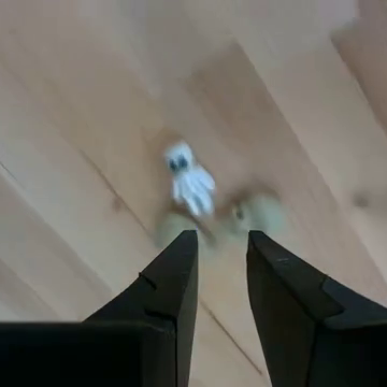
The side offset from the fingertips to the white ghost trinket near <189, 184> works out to 1.4 cm left.
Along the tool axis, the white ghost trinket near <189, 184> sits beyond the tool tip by 5.4 cm.
